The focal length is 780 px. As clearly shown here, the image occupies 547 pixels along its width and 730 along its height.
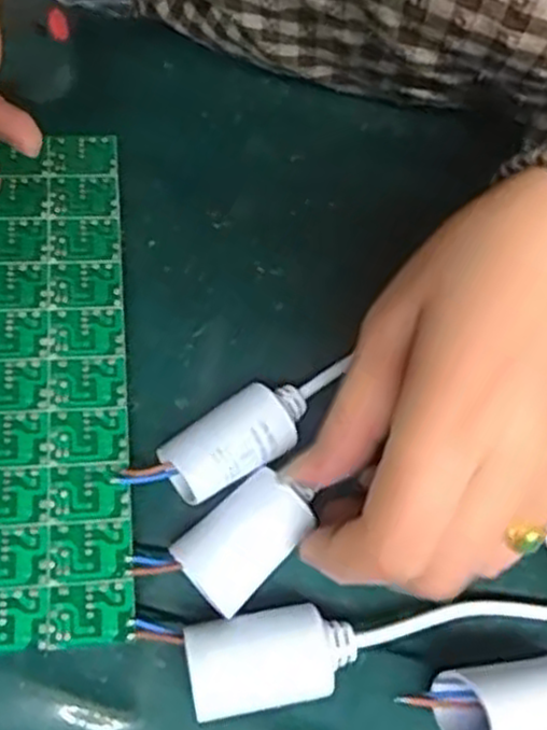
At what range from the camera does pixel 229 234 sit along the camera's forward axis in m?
0.316

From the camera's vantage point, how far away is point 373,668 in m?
0.270

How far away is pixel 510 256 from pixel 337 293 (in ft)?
0.304

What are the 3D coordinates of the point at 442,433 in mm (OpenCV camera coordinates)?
(43, 17, 213)

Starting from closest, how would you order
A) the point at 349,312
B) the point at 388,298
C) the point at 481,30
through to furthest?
the point at 481,30 < the point at 388,298 < the point at 349,312

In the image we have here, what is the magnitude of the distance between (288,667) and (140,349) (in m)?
0.119

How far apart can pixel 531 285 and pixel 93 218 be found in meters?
0.164

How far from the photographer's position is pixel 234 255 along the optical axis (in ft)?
1.026

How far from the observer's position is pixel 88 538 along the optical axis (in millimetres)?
262

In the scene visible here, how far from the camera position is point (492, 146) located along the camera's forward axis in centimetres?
31.9

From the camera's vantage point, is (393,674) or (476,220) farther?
(393,674)

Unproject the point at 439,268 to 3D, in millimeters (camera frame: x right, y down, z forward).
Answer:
(48, -29, 234)

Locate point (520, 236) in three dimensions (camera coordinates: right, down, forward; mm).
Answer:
(69, -37, 226)

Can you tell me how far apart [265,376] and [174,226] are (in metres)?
0.073

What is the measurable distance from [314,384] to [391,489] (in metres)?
0.072

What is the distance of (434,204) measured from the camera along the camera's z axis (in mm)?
314

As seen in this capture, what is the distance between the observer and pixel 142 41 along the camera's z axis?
337mm

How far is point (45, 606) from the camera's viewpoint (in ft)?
0.831

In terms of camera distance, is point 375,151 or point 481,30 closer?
point 481,30

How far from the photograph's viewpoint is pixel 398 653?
0.271m

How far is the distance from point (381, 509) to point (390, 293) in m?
0.066

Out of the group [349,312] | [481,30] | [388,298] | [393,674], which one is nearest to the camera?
[481,30]

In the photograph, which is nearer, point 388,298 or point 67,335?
point 388,298
